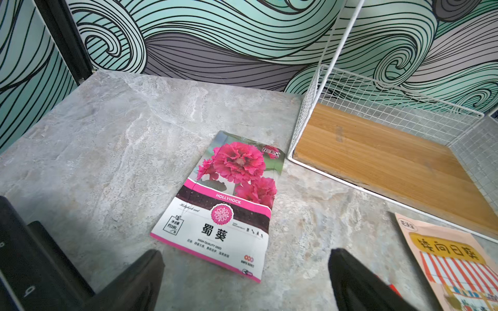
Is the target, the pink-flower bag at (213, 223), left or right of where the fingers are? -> Left
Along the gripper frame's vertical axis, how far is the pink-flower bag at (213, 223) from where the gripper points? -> 5.3cm down
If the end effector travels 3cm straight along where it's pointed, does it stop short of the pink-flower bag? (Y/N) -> Y
